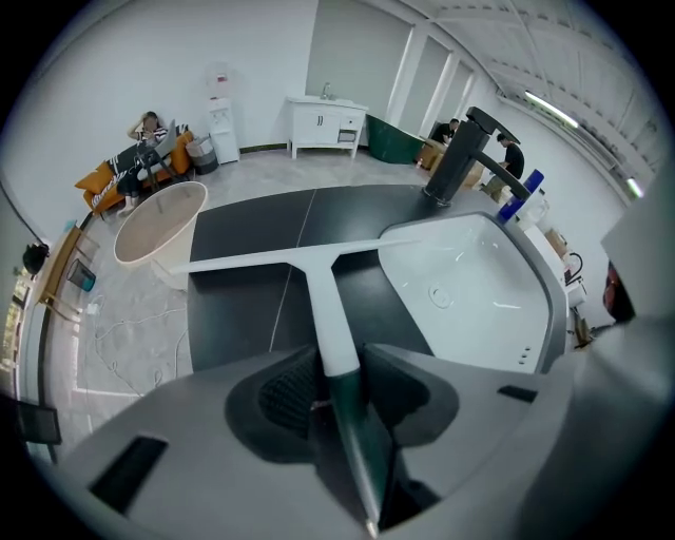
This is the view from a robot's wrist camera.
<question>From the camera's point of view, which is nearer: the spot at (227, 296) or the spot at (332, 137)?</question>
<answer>spot at (227, 296)</answer>
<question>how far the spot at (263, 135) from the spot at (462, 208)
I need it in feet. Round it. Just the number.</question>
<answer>9</answer>
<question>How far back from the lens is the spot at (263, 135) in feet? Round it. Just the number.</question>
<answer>6</answer>
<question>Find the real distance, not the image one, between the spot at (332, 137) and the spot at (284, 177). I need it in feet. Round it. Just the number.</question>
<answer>3</answer>
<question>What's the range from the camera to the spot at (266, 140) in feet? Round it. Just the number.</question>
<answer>6</answer>
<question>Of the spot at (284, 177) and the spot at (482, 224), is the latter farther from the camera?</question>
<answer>Nope.</answer>
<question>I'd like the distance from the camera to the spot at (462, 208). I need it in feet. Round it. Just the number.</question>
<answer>1</answer>
